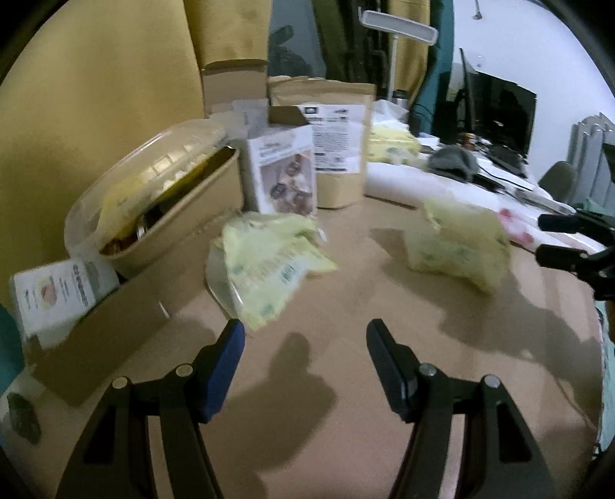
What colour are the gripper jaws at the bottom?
They are black.
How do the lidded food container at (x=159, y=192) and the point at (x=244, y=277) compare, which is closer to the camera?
Between the point at (x=244, y=277) and the lidded food container at (x=159, y=192), the nearer to the camera turns out to be the lidded food container at (x=159, y=192).
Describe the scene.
A tabletop holds crumpled plastic packages, small boxes, a brown pouch and a container with a clear lid. Black gripper jaws reach in from the bottom, and another dark gripper is at the right edge. Yellowish curtains and a dark monitor are visible in the background.
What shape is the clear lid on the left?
It is an elongated, domed shape with rounded ends.
